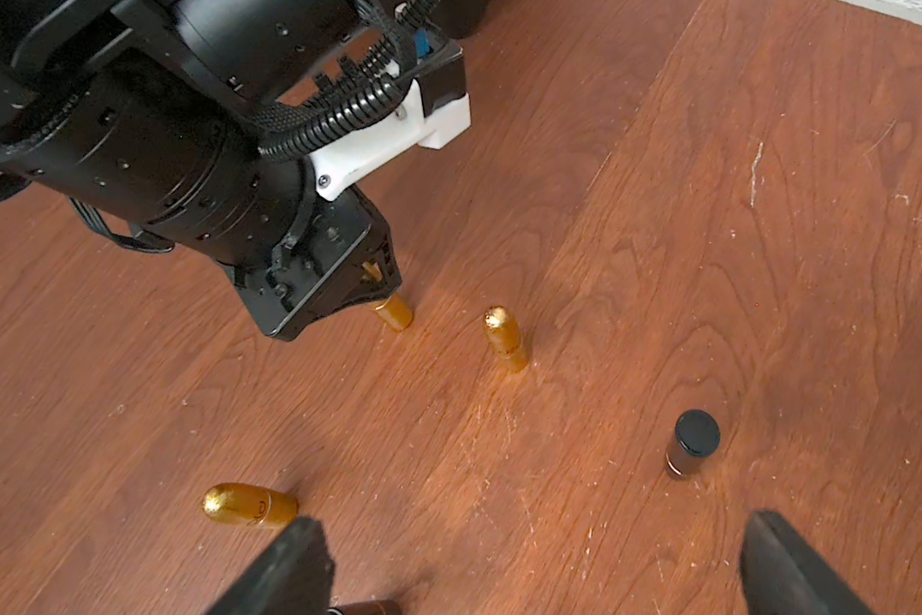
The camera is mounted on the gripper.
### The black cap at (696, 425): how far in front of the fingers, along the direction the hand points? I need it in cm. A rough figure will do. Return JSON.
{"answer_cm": 14}

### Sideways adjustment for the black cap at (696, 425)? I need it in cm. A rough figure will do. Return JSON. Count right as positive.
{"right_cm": 7}

